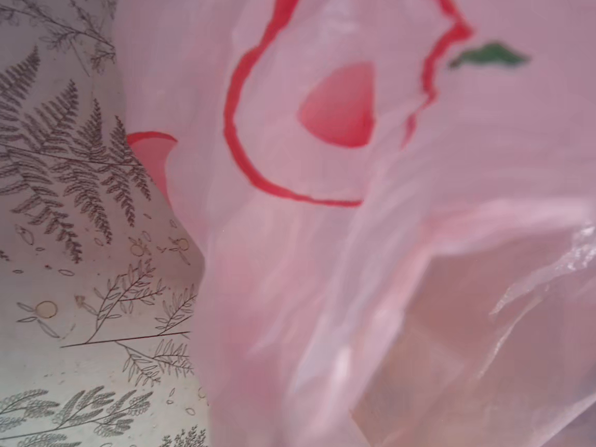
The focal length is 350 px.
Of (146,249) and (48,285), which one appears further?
(146,249)

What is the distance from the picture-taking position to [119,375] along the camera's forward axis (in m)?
0.20

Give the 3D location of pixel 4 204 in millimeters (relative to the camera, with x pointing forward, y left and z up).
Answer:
(177, 133, 6)

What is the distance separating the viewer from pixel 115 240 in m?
0.21

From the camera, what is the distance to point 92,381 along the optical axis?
0.611ft

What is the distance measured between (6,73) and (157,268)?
4.42 inches

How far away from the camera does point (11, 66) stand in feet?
0.64

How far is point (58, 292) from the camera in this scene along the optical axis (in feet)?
0.61

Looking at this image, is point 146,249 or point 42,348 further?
point 146,249

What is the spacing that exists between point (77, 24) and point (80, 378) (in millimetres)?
182

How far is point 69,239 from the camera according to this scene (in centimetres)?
19.5

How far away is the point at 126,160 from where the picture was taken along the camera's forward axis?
9.07 inches

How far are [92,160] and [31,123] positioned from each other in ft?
0.10

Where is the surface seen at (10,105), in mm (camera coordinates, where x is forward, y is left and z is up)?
(189, 134, 50)

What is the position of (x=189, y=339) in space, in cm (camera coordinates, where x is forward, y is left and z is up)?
(23.7, 7.2, -7.4)

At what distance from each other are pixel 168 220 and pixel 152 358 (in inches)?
3.28

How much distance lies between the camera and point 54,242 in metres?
0.19

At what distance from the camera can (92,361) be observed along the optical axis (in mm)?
189

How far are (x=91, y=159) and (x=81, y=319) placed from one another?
8.3 centimetres

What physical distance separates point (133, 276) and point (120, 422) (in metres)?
0.08
